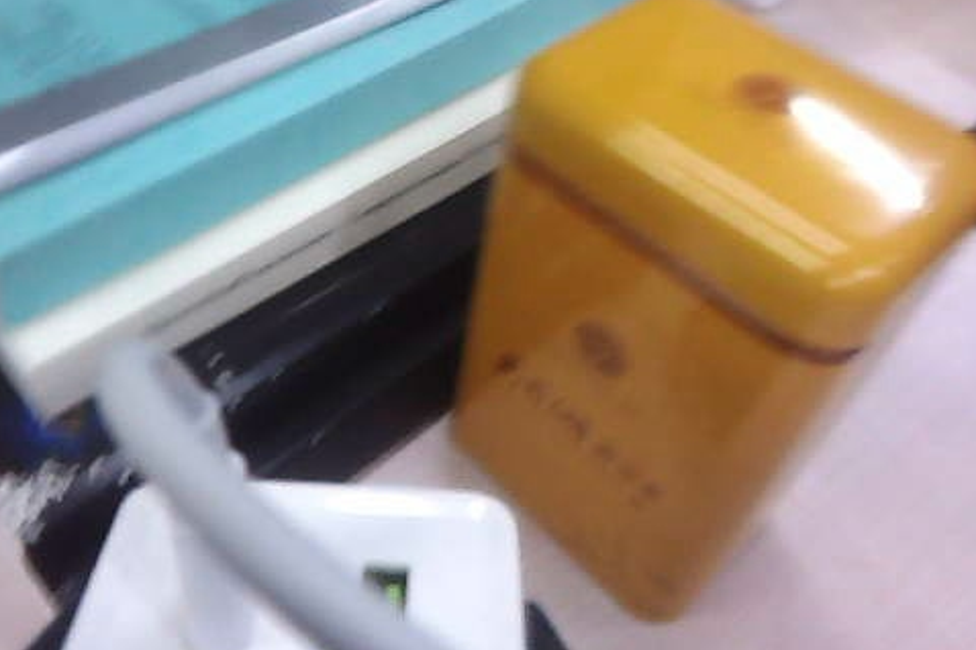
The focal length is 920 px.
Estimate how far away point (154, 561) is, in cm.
9.3
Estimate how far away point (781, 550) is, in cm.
25.8
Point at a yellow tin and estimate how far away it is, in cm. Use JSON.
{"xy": [715, 205], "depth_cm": 16.1}
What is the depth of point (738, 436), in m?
0.182
